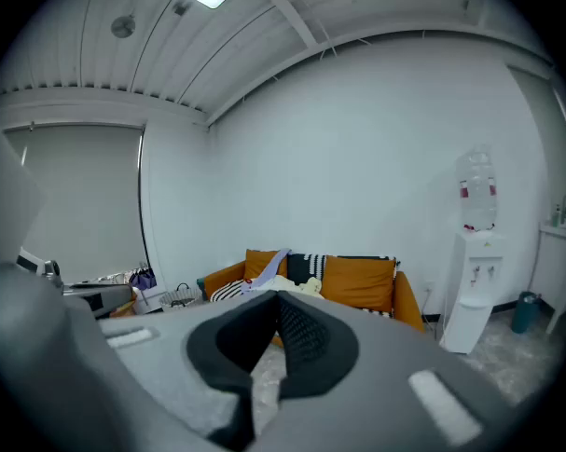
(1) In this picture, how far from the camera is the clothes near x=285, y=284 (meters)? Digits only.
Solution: 1.24
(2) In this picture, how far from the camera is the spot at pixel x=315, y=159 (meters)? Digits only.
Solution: 1.20
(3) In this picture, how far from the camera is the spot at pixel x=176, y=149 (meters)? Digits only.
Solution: 1.55
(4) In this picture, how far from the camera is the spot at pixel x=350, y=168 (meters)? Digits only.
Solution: 1.05
